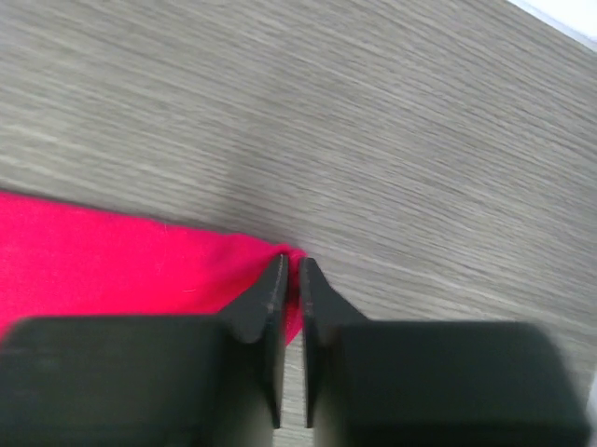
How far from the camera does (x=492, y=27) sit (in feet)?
0.60

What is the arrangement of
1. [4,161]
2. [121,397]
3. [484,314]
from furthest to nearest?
[484,314] > [4,161] > [121,397]

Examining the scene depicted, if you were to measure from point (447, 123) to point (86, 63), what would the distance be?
0.532ft

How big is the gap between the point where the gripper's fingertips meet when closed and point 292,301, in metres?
0.02

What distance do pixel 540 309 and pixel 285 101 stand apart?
0.590 ft

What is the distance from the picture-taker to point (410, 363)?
0.03 m

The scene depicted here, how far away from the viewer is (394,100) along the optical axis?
0.569 feet

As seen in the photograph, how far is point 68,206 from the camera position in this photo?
141 mm

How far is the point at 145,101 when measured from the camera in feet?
0.48

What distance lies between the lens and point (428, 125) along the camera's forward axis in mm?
179

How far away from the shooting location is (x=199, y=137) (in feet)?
0.50

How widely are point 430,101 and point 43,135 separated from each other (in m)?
0.17

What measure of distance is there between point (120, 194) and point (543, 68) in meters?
0.22

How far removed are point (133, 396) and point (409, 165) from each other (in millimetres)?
167

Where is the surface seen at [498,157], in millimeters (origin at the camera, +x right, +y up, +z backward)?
(104, 34, -190)

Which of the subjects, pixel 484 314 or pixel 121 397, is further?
pixel 484 314

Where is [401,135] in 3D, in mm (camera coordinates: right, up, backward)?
(49, 42, -175)

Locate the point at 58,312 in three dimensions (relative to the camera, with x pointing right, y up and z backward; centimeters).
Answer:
(-9.6, -3.6, -14.4)

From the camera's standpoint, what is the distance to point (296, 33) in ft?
0.53

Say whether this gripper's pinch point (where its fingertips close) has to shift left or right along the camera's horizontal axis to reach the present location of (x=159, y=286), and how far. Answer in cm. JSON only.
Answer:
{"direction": "left", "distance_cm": 5.6}

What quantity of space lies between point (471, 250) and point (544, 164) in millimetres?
65

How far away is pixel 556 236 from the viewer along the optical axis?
20.3 centimetres

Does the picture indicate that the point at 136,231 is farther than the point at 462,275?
No

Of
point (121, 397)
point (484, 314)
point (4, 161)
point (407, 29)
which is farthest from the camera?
point (484, 314)

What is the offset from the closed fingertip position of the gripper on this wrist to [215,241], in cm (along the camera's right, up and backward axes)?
(-3.3, 1.0, -0.5)

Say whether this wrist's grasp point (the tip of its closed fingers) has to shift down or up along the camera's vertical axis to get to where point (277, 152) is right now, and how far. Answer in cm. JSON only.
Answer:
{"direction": "up", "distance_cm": 4.9}
